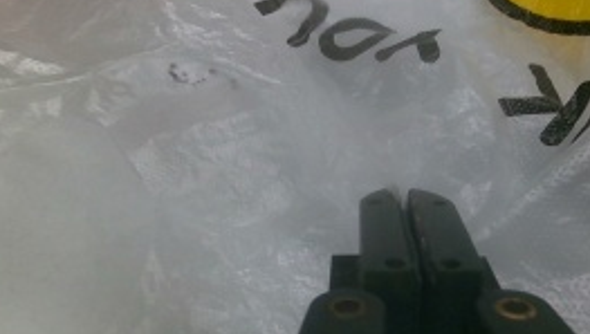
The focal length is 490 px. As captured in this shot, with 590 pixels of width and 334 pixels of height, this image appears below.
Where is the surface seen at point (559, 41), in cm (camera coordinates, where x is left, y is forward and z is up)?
(-8.2, 14.4, 3.9)

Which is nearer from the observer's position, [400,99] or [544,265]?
[544,265]

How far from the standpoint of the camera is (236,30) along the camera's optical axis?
7.38 inches

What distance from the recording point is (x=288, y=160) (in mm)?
148

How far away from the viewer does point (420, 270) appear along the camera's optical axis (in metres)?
0.079

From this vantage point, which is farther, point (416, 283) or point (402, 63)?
point (402, 63)

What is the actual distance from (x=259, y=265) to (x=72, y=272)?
0.173ft

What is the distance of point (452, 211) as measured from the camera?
9.3cm

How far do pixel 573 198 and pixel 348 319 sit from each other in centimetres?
7.2

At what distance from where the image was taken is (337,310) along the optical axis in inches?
2.74

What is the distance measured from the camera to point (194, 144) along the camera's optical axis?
164mm

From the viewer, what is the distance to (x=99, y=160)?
0.174 metres

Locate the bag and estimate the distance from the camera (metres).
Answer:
(225, 133), 0.164 metres

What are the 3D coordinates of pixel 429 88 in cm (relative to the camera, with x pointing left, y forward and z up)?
(-4.3, 15.3, 2.5)

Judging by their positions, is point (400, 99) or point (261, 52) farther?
point (261, 52)

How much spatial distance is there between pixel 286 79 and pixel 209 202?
51mm

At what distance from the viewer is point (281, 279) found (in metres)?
0.122

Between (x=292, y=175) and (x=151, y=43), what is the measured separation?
0.089m
